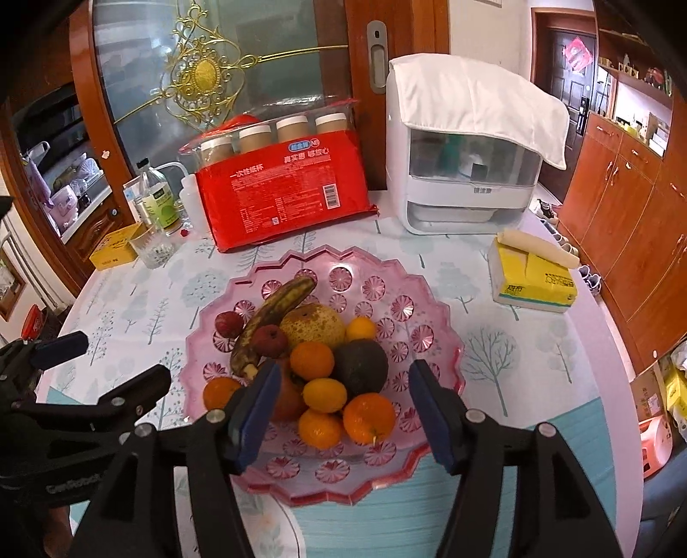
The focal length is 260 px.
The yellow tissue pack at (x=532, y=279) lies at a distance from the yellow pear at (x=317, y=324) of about 0.283 m.
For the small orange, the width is 0.037 m.
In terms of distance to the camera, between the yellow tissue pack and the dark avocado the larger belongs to the yellow tissue pack.
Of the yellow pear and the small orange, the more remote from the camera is the yellow pear.
